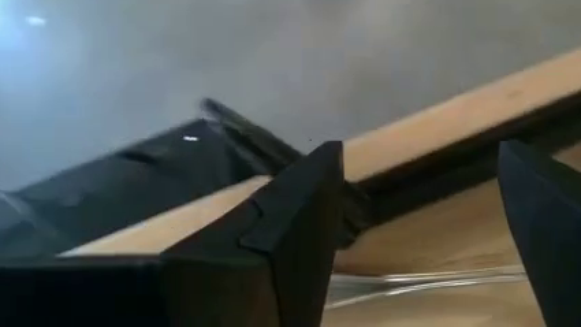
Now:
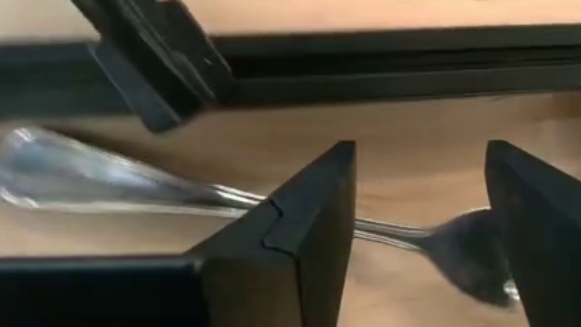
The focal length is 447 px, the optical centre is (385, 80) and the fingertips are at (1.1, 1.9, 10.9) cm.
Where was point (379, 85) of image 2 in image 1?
[464, 179]
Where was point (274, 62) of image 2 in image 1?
[395, 186]
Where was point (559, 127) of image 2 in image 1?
out of view
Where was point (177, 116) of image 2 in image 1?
[356, 235]
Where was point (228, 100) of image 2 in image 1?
[376, 218]
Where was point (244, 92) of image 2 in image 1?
[381, 212]
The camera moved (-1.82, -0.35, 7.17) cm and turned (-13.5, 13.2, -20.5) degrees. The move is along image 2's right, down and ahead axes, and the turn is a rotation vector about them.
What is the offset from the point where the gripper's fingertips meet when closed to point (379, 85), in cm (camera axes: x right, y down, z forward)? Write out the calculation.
Same point in image 1: (464, 179)
Lens distortion: small
With the camera's turn undone = (464, 179) rotated by (13.5, -13.2, 20.5) degrees = (341, 76)
Disparity in x = 341 - 379 = -38 px
Pixels from centre = 341 - 385 = -44 px
Depth = (focal length * move right - pixels from centre * move ahead) / disparity = (447 * (-1.82) - (-44) * 7.17) / (-38) = (-813.54 - (-315.48)) / (-38) = -498.06 / (-38) = 13.1 cm
Right of the camera = (x - centre x) * depth / focal length = (379 - 385) * 13.1 / 447 = -0.2 cm
Down from the camera = (y - centre y) * depth / focal length = (85 - 80) * 13.1 / 447 = 0.1 cm
From the fingertips = (right, down, depth) - fingertips = (-0.2, 0.1, 13.1) - (1.1, 1.9, 10.9) = (-1.3, -1.8, 2.2) cm
If I closed now, would that point be between the fingertips? no
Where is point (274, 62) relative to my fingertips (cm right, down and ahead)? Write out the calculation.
Same point in image 1: (395, 186)
Lens distortion: small
With the camera's turn undone = (395, 186) rotated by (13.5, -13.2, 20.5) degrees = (274, 60)
Disparity in y = 60 - 62 = -2 px, too small to triangulate
Depth by eye ≈ 12.2 cm
Right of the camera = (x - centre x) * depth / focal length = (274 - 385) * 12.2 / 447 = -3.0 cm
Down from the camera = (y - centre y) * depth / focal length = (62 - 80) * 12.2 / 447 = -0.5 cm
From the fingertips = (right, down, depth) - fingertips = (-3.0, -0.5, 12.2) - (1.1, 1.9, 10.9) = (-4.1, -2.4, 1.3) cm
If I closed now, would that point be between the fingertips? no
